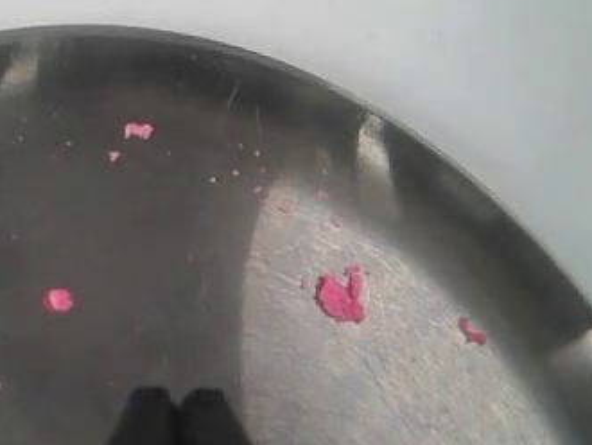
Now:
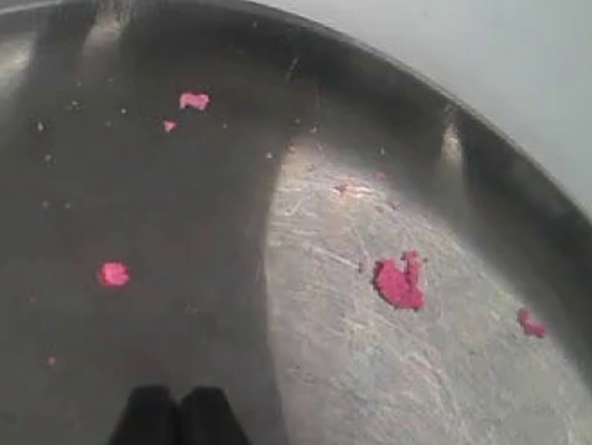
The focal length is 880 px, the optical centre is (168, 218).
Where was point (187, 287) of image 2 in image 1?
[131, 310]
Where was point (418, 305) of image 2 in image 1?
[360, 318]
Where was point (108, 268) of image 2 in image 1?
[54, 294]
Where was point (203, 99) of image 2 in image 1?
[147, 129]
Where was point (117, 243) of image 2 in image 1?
[63, 270]
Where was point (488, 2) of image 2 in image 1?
[431, 22]
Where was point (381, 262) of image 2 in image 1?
[323, 278]
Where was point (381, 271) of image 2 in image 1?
[323, 286]
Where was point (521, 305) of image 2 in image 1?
[462, 314]
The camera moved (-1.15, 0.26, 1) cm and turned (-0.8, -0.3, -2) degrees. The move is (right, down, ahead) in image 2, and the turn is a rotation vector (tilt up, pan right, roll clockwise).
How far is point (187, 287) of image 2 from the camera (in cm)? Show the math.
In image 1: (131, 310)
Lens distortion: small
Corrected for the turn = (131, 310) rotated by (0.8, 0.3, 2) degrees = (133, 296)
Shift in x = 133 - 187 = -54 px
Pixels from centre = 133 - 168 = -35 px
Depth = (focal length * move right - pixels from centre * move ahead) / shift = (880 * (-1.15) - (-35) * 1) / (-54) = (-1012 - (-35)) / (-54) = -977 / (-54) = 18.1 cm
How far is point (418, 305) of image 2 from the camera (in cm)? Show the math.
In image 1: (360, 318)
Lens distortion: small
Corrected for the turn = (360, 318) rotated by (0.8, 0.3, 2) degrees = (361, 312)
Shift in x = 361 - 418 = -57 px
Pixels from centre = 361 - 168 = 193 px
Depth = (focal length * move right - pixels from centre * move ahead) / shift = (880 * (-1.15) - 193 * 1) / (-57) = (-1012 - 193) / (-57) = -1205 / (-57) = 21.1 cm
